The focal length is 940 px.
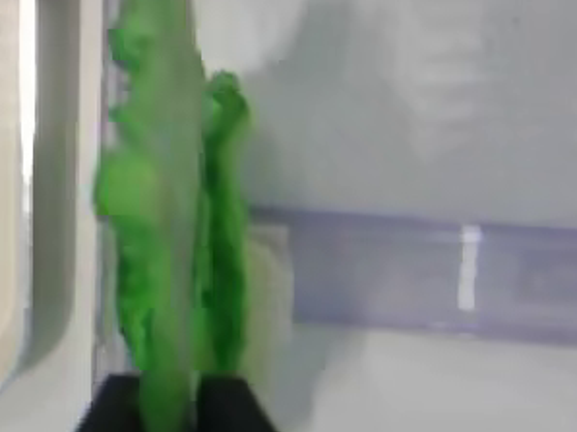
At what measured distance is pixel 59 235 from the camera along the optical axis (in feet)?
0.932

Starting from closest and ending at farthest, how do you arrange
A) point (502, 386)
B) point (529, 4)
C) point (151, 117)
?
point (151, 117), point (529, 4), point (502, 386)

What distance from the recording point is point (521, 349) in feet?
0.950

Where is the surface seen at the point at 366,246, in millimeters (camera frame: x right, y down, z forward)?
(23, 9, 283)

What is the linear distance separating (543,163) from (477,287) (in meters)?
0.040

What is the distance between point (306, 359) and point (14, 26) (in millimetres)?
132

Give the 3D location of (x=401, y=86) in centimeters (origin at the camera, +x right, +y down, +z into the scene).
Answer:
(3.1, -3.6, 27.4)

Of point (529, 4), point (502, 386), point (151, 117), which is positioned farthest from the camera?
point (502, 386)

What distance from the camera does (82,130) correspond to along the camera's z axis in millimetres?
277

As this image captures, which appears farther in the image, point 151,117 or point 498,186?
point 498,186

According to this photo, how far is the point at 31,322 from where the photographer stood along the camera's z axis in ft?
0.875

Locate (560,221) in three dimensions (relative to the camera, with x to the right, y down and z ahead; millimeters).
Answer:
(76, 2, 281)

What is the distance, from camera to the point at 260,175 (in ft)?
0.915

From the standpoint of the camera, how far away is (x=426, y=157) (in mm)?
278

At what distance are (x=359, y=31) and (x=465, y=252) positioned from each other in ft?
0.232

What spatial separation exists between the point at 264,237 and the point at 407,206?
4.2cm

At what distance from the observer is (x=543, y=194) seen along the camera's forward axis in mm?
280

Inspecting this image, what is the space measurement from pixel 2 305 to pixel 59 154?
5.1 cm

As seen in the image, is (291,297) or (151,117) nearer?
(151,117)

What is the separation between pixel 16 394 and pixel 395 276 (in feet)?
0.415

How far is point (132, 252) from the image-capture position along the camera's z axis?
104 mm

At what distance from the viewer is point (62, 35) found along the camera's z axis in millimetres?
272

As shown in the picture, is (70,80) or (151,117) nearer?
(151,117)
